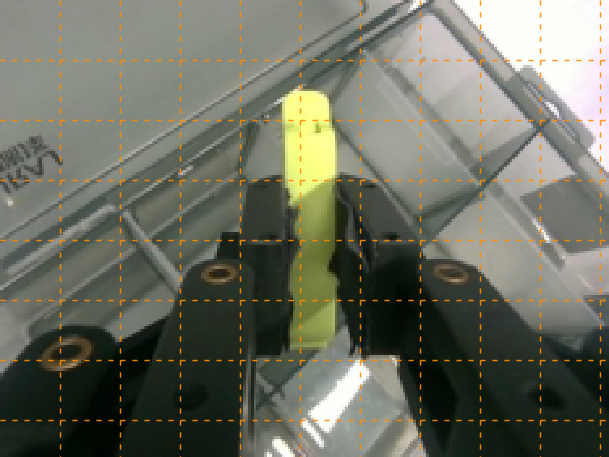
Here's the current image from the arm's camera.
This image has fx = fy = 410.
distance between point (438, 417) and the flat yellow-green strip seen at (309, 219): 46 mm
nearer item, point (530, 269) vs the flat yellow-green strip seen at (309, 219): the flat yellow-green strip seen at (309, 219)
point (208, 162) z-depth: 155 mm
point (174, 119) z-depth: 154 mm
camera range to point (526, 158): 177 mm
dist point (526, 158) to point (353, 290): 129 mm
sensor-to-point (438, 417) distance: 71 mm
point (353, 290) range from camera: 86 mm
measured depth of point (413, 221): 177 mm
